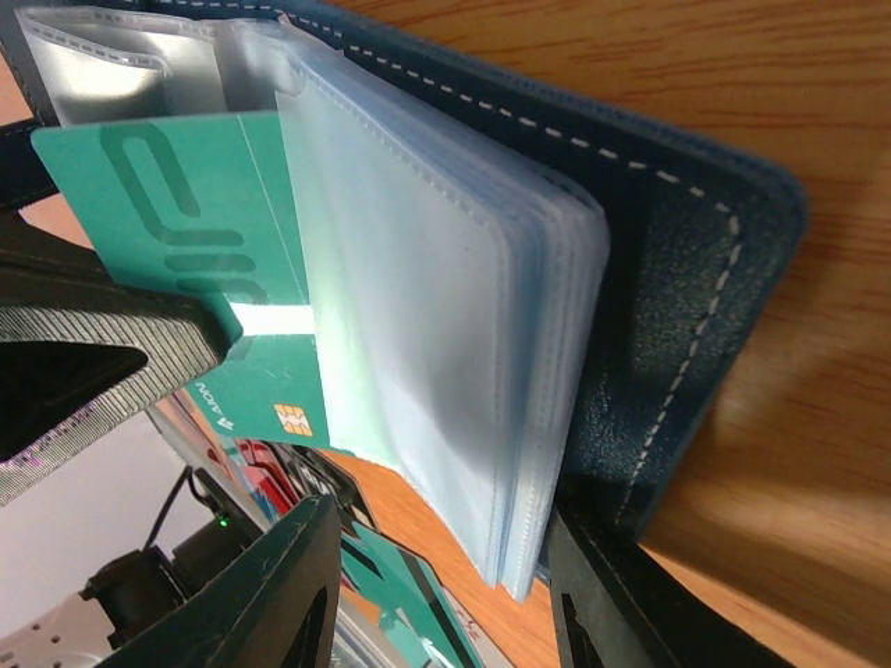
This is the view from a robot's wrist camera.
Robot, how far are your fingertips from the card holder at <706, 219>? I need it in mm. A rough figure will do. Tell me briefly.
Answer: Roughly 67 millimeters.
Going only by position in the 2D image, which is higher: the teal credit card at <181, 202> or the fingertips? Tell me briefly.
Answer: In the 2D image, the teal credit card at <181, 202> appears higher than the fingertips.
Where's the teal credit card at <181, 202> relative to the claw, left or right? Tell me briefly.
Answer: Left, judging by the image.
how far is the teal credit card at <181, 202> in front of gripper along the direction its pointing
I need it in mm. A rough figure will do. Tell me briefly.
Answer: Approx. 24 millimeters.
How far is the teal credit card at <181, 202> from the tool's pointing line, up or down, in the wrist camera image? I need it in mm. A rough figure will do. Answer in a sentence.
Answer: I'd say 51 millimeters up.
